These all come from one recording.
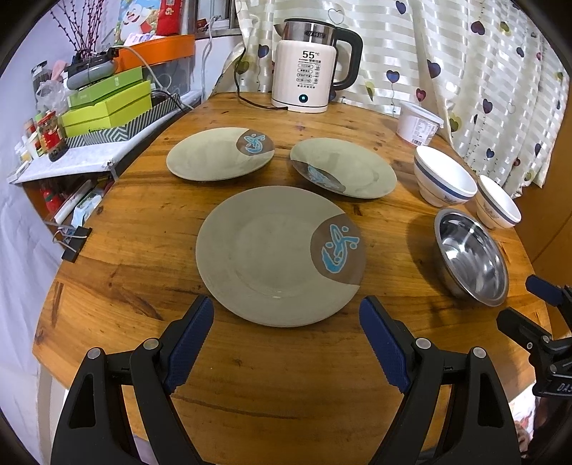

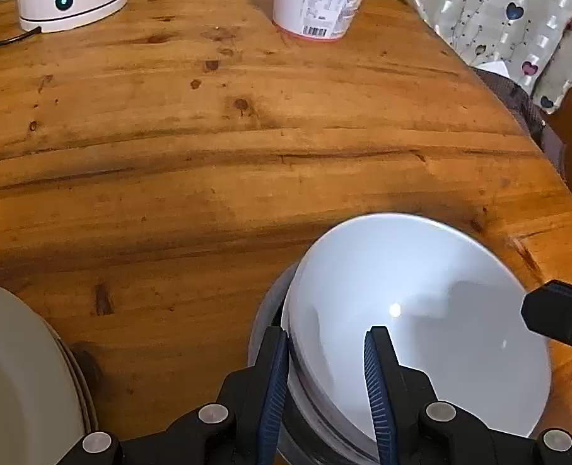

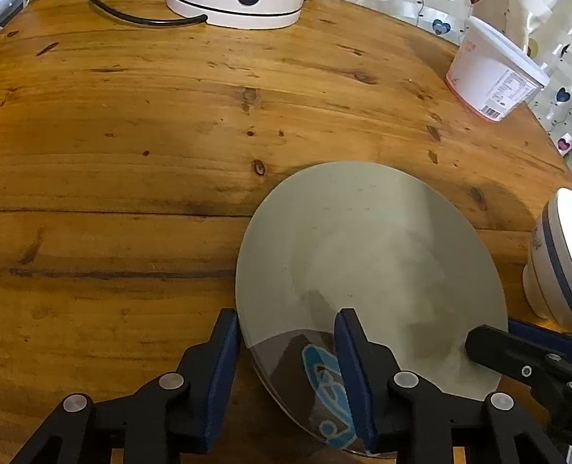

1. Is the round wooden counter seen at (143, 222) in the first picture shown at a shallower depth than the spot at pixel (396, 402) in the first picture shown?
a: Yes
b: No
b
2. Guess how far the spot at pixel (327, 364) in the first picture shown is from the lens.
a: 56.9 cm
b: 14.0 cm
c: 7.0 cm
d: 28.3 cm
b
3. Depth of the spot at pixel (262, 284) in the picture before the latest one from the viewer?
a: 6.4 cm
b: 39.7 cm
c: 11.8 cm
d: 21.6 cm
d
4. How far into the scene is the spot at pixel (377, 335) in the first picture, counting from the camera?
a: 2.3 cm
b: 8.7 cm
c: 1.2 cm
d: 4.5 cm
b
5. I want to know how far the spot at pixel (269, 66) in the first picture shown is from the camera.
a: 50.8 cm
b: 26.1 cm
a
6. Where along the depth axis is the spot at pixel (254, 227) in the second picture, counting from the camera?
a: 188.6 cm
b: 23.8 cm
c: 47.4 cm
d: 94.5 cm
b
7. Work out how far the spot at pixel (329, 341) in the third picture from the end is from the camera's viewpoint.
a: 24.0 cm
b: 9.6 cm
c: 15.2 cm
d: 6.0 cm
c
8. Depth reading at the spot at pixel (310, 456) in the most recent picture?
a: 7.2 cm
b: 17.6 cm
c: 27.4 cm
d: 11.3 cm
d
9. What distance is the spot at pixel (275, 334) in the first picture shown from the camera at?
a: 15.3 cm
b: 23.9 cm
a
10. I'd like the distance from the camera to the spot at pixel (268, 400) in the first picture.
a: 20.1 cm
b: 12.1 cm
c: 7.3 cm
b
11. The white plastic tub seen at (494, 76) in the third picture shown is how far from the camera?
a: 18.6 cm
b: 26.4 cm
b
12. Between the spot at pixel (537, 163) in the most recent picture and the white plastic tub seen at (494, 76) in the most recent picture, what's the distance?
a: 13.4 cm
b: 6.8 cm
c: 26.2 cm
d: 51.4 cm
a
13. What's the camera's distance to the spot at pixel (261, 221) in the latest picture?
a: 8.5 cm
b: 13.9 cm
b
